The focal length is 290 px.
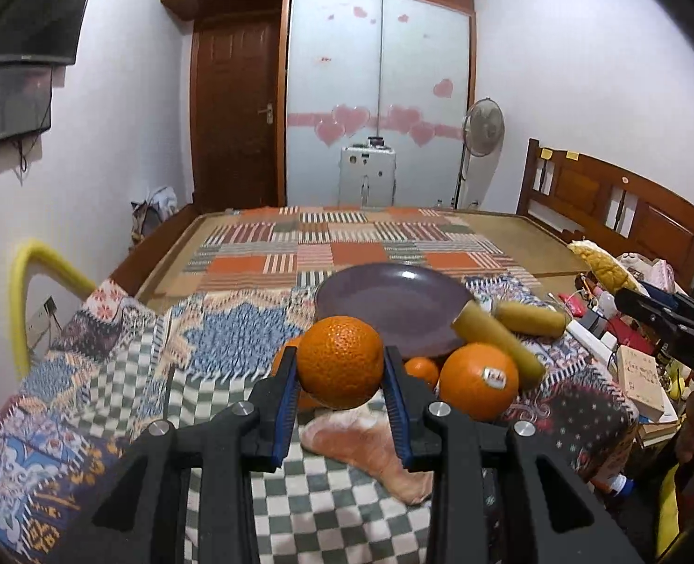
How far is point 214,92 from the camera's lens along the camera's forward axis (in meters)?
2.02

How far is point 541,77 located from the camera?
3.660ft

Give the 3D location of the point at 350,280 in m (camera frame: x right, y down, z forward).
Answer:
(0.005, -0.003, 0.380)

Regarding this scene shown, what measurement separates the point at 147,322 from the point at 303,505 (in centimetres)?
45.1

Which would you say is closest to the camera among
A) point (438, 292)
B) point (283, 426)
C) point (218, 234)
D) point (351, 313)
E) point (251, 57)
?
point (283, 426)

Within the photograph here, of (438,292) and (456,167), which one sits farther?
(456,167)

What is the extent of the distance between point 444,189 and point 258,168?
1705 millimetres

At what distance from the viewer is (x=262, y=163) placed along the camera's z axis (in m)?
2.45

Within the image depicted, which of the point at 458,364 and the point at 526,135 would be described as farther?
the point at 526,135

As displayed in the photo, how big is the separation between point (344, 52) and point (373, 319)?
2164 mm

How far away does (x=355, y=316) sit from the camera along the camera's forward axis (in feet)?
1.06

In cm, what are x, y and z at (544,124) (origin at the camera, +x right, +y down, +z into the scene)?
(120.0, -94.9, 123.8)

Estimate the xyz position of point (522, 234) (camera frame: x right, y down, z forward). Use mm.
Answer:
(901, -244, 1265)

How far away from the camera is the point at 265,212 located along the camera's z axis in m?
1.29

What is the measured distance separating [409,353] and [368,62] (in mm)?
2221

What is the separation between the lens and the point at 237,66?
1.94 m

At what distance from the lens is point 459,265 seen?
0.90m

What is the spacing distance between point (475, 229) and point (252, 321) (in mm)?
1196

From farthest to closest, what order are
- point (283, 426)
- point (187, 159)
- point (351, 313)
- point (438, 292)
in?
point (187, 159)
point (438, 292)
point (351, 313)
point (283, 426)

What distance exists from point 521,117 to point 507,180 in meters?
0.48

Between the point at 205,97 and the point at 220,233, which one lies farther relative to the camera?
the point at 205,97

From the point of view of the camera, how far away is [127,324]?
1.405 feet

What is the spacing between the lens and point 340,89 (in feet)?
5.83
